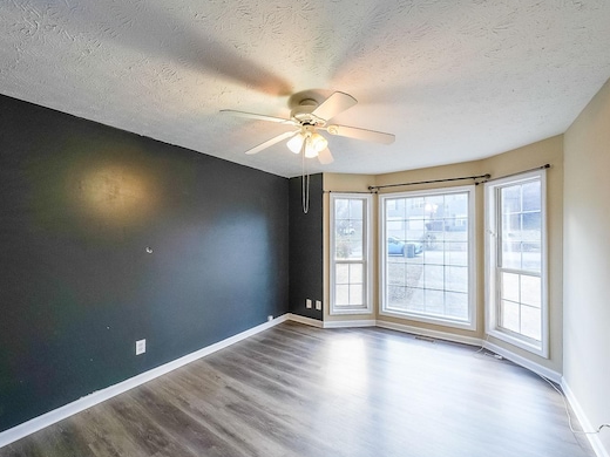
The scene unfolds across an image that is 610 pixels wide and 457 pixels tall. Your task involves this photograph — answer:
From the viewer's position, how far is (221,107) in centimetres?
197

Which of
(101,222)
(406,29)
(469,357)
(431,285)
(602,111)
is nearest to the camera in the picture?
(406,29)

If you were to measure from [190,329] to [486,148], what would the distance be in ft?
12.2

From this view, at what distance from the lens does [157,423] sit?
1.97 metres

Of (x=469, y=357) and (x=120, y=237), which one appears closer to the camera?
(x=120, y=237)

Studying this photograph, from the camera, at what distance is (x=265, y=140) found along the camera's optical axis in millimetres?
2648

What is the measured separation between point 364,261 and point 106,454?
10.8 feet

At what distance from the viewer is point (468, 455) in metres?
1.62

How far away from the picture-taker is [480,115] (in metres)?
2.06

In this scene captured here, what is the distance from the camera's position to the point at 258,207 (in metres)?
3.83

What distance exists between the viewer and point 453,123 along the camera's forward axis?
220 centimetres

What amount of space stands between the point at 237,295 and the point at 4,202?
2256mm

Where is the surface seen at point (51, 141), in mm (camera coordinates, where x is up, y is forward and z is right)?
(637, 2033, -1853)

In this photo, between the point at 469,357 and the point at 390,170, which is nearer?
the point at 469,357

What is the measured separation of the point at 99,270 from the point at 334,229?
2811 millimetres

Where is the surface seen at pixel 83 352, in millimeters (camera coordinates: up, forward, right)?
(-974, 2153, -1734)

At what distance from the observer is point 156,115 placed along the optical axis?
84.4 inches

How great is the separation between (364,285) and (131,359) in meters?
2.94

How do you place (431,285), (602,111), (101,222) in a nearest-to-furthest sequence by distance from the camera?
1. (602,111)
2. (101,222)
3. (431,285)

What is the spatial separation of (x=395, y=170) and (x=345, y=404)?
291 centimetres

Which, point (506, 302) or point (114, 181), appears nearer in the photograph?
point (114, 181)

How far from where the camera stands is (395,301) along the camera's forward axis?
389 cm

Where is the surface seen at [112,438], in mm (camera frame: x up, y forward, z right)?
(-1411, 1821, -1289)
